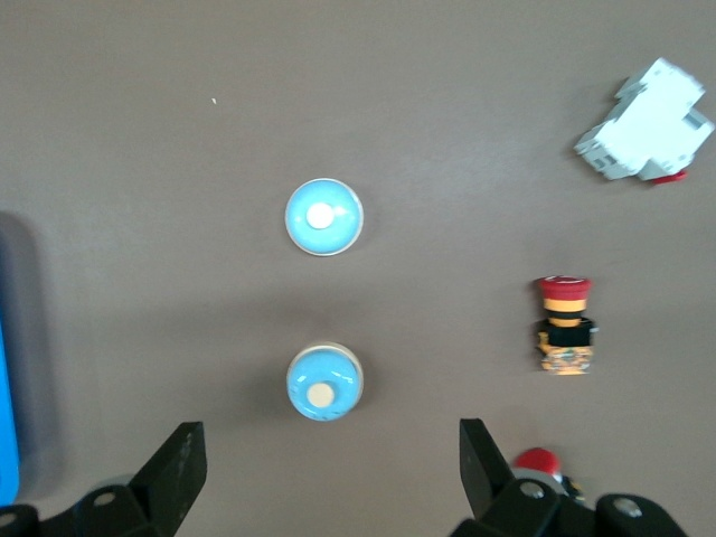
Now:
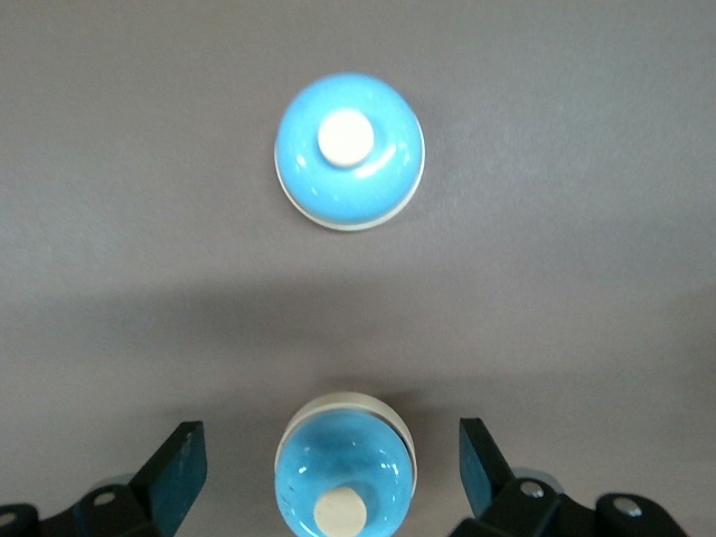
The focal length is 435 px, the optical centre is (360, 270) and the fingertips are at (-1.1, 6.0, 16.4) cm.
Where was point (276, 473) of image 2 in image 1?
[288, 380]
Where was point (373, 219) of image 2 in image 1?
[336, 250]
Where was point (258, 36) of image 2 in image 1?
[272, 156]
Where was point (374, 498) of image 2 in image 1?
[337, 389]
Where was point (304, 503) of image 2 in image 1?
[303, 391]
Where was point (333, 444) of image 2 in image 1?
[317, 364]
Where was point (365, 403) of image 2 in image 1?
[333, 346]
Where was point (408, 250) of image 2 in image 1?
[357, 265]
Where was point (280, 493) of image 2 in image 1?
[290, 389]
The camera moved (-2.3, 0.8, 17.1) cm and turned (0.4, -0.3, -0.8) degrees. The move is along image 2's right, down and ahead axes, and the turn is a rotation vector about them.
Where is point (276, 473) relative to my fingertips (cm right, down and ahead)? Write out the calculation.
In image 1: (288, 380)
Lens distortion: small
With the camera's turn undone = (288, 380) rotated by (-0.4, 0.3, 0.8) degrees = (289, 382)
Parallax in y = 382 − 473 = -91 px
Pixels from centre = 382 − 270 = 112 px
Depth = (focal length × move down − pixels from centre × move ahead) / parallax = (435 × 0.8 − 112 × 17.1) / (-91) = (348 − 1915.2) / (-91) = -1567.2 / (-91) = 17.2 cm
Right of the camera = (x − centre x) × depth / focal length = (276 − 360) × 17.2 / 435 = -3.3 cm
Down from the camera = (y − centre y) × depth / focal length = (473 − 270) × 17.2 / 435 = 8.0 cm
From the fingertips = (right, down, depth) − fingertips = (-3.3, 8.0, 17.2) − (-1.1, 6.0, 16.4) = (-2.2, 2.0, 0.8) cm
Would the fingertips close on that exact spot? no
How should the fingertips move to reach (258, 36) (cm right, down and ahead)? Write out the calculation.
In image 1: (272, 156)
Lens distortion: small
With the camera's turn undone = (272, 156) rotated by (-0.4, 0.3, 0.8) degrees = (276, 158)
Parallax in y = 158 − 36 = 122 px
Pixels from centre = 158 − 270 = -112 px
Depth = (focal length × move down − pixels from centre × move ahead) / parallax = (435 × 0.8 − (-112) × 17.1) / 122 = (348 − (-1915.2)) / 122 = 2263.2 / 122 = 18.6 cm
Right of the camera = (x − centre x) × depth / focal length = (258 − 360) × 18.6 / 435 = -4.4 cm
Down from the camera = (y − centre y) × depth / focal length = (36 − 270) × 18.6 / 435 = -10.0 cm
From the fingertips = (right, down, depth) − fingertips = (-4.4, -10.0, 18.6) − (-1.1, 6.0, 16.4) = (-3.3, -16.0, 2.2) cm
Would the fingertips close on that exact spot? no
